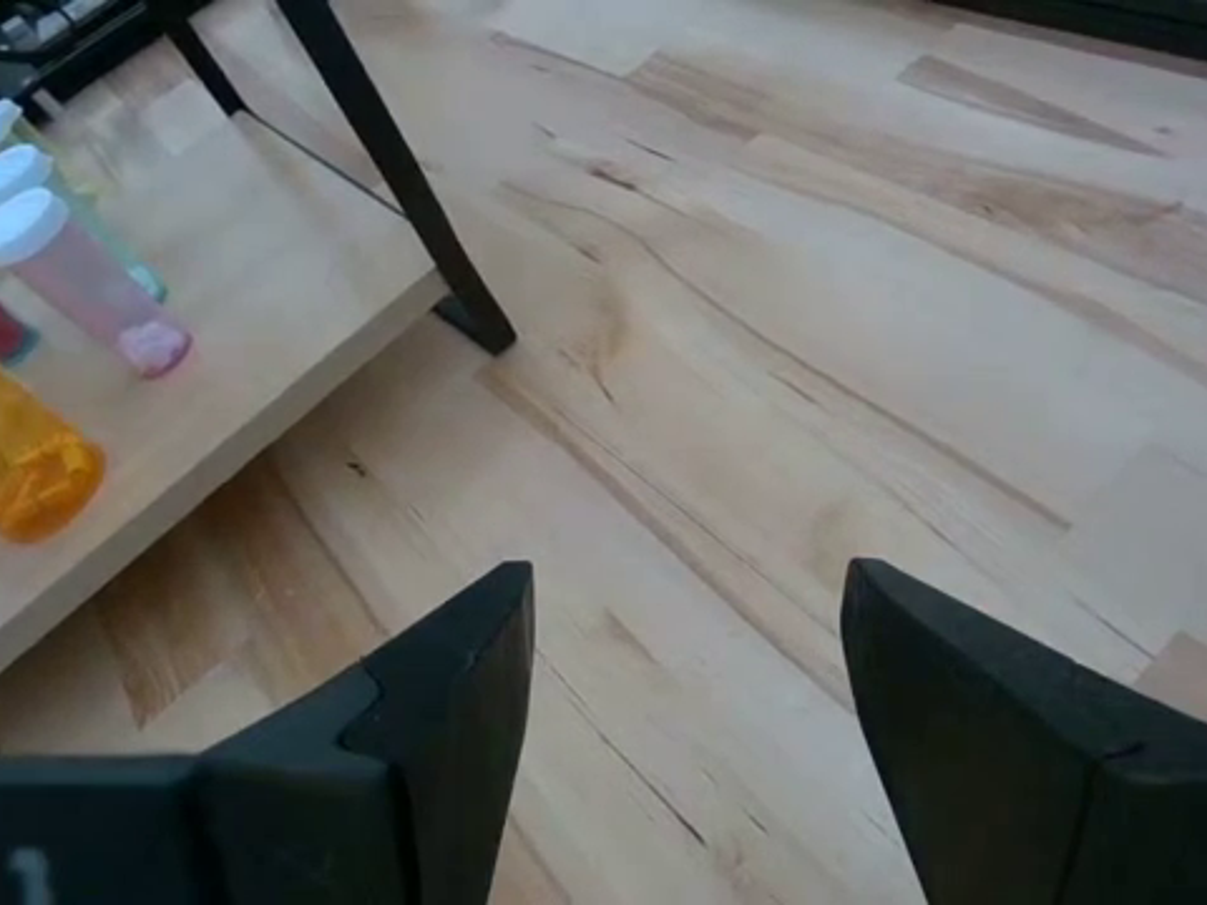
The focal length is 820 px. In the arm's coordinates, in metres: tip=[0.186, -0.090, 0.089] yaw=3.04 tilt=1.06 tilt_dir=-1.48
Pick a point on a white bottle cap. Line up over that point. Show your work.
White bottle cap: pixel (16, 230)
Spot straight below the gripper: (802, 802)
Offset right in the picture ≈ -0.187 m
Offset up in the picture ≈ 0.143 m
Picture right, in the arm's axes = (cos(yaw), sin(yaw)) = (cos(3.04), sin(3.04)) = (-0.995, 0.101)
Picture up, in the arm's axes = (-sin(yaw), cos(yaw)) = (-0.101, -0.995)
Move = offset right × picture right + offset up × picture up = -0.187 × (-0.995, 0.101) + 0.143 × (-0.101, -0.995) = (0.172, -0.161) m
Target = tip + move = (0.186, -0.090) + (0.172, -0.161) = (0.358, -0.251) m
Distance to move = √(0.172² + (-0.161)²) = 0.236 m
Lined up already (within 0.02 m)? 0.236 ≥ 0.02, so no
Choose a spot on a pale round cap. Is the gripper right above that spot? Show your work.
Pale round cap: pixel (16, 172)
Spot straight below the gripper: (802, 802)
Offset right in the picture ≈ -0.205 m
Offset up in the picture ≈ 0.177 m
Picture right, in the arm's axes = (cos(yaw), sin(yaw)) = (cos(3.04), sin(3.04)) = (-0.995, 0.101)
Picture up, in the arm's axes = (-sin(yaw), cos(yaw)) = (-0.101, -0.995)
Move = offset right × picture right + offset up × picture up = -0.205 × (-0.995, 0.101) + 0.177 × (-0.101, -0.995) = (0.186, -0.197) m
Target = tip + move = (0.186, -0.090) + (0.186, -0.197) = (0.372, -0.287) m
Distance to move = √(0.186² + (-0.197)²) = 0.271 m
Lined up (within 0.02 m)? 0.271 ≥ 0.02, so no
